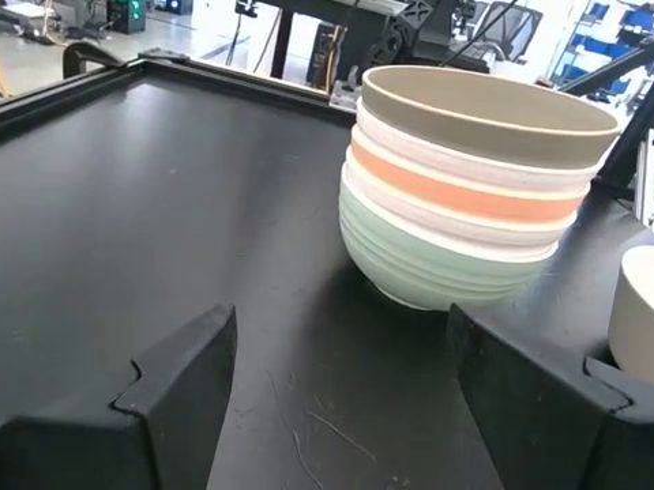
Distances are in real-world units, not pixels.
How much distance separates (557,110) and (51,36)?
3.873 metres

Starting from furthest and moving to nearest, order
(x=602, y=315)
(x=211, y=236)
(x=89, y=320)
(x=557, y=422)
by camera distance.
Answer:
1. (x=602, y=315)
2. (x=211, y=236)
3. (x=89, y=320)
4. (x=557, y=422)

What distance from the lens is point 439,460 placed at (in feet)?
0.721

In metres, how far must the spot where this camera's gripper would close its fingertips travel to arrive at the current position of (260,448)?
0.122

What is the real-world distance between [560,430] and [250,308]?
22.5 centimetres

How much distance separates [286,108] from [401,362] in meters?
0.486

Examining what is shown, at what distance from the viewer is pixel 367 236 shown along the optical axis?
25.6cm

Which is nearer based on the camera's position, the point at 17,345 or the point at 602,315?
the point at 17,345

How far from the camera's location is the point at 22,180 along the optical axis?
32.8cm

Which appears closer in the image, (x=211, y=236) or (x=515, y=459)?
(x=515, y=459)

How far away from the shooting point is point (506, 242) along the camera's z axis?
23.1 centimetres

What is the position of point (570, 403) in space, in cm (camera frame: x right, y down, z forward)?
(3.6, 2.3, 6.6)

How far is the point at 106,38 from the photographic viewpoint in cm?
328.9

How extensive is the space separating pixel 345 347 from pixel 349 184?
0.099m

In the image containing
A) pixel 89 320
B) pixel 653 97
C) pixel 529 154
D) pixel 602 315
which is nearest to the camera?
pixel 529 154

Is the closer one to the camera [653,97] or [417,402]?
[417,402]

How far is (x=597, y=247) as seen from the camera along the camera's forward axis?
0.498 metres

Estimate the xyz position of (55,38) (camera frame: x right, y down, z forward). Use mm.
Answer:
(-2017, -1532, 3156)

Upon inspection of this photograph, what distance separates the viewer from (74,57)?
558 millimetres

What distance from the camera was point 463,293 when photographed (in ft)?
0.824

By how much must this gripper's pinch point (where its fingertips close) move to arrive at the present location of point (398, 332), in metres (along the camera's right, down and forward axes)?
(0.042, 0.038, 0.184)

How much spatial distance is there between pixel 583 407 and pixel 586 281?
413 millimetres

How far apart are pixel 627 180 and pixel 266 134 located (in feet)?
1.718

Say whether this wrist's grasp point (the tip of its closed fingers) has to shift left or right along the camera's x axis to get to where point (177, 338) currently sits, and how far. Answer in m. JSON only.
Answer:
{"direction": "left", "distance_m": 0.033}

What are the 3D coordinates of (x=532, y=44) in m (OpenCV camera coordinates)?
(1.601, -1.573, 3.528)

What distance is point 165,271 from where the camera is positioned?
0.933 feet

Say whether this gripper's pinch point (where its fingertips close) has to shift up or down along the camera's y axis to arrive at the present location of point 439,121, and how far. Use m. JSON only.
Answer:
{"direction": "up", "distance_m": 0.078}
